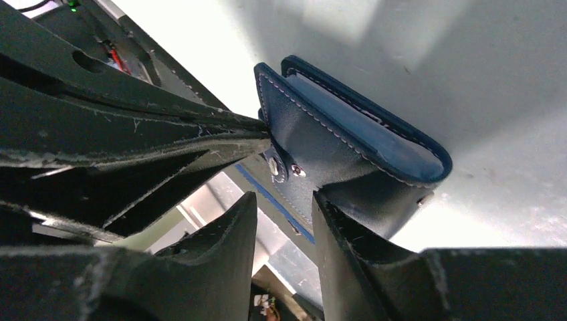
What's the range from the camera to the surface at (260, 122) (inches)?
I'd say 5.5 in.

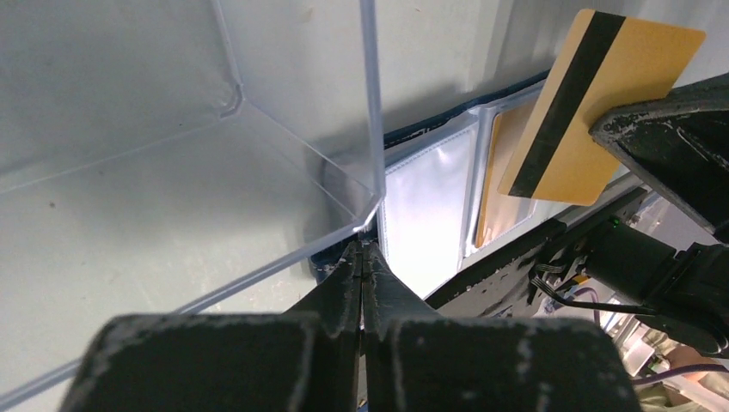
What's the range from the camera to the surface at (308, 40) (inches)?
I'd say 4.3 in.

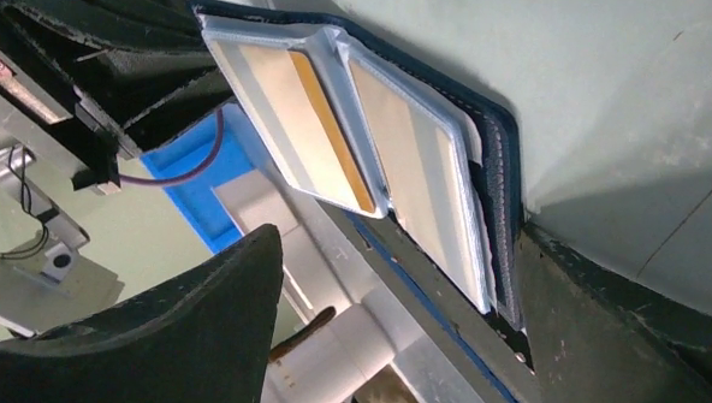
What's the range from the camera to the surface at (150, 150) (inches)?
I'd say 10.1 in.

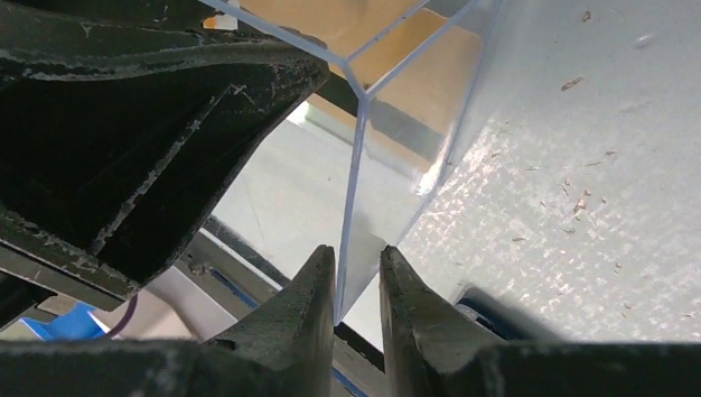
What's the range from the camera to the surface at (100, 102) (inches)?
I'd say 3.8 in.

